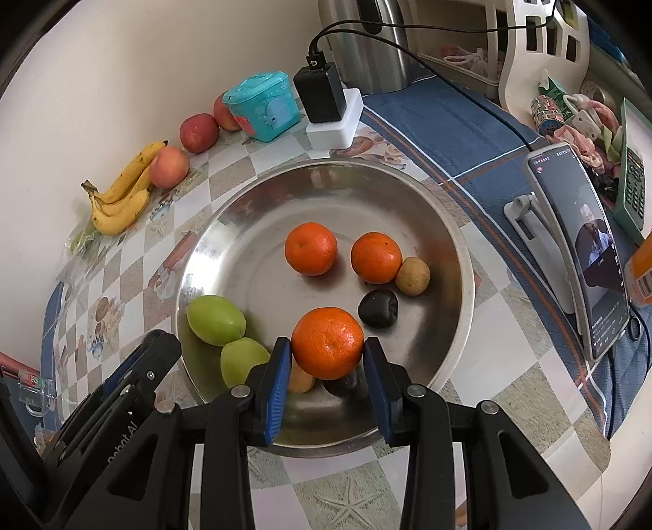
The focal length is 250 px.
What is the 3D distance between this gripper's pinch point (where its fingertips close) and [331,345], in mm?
22

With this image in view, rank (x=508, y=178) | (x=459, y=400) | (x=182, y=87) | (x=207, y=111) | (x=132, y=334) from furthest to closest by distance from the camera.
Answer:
1. (x=207, y=111)
2. (x=182, y=87)
3. (x=132, y=334)
4. (x=508, y=178)
5. (x=459, y=400)

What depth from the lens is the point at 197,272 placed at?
20.9 centimetres

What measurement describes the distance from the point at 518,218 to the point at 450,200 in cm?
6.7

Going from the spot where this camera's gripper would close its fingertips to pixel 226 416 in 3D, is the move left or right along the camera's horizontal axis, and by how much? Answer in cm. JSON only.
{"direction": "left", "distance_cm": 3.0}

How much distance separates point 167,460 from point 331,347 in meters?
0.081

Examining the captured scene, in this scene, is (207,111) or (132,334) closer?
(132,334)

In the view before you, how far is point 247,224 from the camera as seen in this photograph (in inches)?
9.09

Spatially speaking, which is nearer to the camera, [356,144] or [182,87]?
[356,144]

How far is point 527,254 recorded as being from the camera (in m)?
0.155

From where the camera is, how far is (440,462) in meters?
0.043

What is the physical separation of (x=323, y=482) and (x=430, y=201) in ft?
0.696

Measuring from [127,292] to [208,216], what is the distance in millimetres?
168

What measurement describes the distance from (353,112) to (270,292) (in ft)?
0.765

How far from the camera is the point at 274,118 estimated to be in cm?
27.8

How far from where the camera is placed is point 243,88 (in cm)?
24.0

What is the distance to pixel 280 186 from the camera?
8.74 inches

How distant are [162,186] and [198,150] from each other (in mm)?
90

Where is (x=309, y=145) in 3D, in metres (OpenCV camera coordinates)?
(-0.020, -0.167, 0.278)

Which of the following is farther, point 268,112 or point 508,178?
point 268,112

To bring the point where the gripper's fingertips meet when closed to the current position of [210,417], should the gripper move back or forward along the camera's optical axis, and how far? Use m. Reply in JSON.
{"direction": "back", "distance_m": 0.070}

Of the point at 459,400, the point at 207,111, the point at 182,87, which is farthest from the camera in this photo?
the point at 207,111

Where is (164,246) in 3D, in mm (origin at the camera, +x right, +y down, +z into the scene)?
(-211, -44, 278)

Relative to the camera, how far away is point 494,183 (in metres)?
0.188

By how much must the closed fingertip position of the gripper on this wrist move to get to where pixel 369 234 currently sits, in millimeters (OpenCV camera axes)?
(30, -68, 39)

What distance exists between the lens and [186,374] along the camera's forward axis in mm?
159

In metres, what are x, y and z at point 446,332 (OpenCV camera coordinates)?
(0.072, 0.031, 0.135)
